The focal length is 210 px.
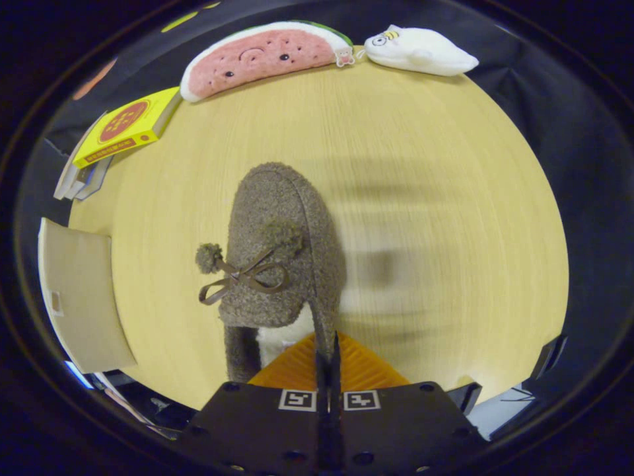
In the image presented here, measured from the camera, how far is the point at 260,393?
0.209 ft

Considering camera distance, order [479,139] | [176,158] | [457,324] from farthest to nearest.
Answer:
1. [176,158]
2. [479,139]
3. [457,324]

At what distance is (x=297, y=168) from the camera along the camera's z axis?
0.215 metres

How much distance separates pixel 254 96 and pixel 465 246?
0.375 metres

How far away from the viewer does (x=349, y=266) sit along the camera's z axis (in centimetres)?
18.8

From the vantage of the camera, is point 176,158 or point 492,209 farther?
point 176,158

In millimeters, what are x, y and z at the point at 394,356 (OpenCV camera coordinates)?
(72, 131, 164)

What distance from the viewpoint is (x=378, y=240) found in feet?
0.621

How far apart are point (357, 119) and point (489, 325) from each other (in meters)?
0.318

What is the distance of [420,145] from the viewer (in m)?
0.202

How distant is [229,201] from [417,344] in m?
0.258

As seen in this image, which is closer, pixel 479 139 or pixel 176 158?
pixel 479 139

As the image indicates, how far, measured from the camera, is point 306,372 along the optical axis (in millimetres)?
90

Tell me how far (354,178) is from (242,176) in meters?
0.125

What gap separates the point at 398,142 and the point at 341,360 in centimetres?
24.3

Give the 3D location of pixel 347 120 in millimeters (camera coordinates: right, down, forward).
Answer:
(34, -164, 219)

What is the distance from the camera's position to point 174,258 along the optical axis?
21.6 centimetres

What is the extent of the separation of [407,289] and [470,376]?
166 millimetres

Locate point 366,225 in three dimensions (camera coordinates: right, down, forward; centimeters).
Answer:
(4.5, -1.3, 19.3)

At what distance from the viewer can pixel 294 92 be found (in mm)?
243

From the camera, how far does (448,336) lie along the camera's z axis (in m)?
0.161

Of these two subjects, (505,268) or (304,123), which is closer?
(505,268)

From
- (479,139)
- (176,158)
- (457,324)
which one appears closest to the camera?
(457,324)
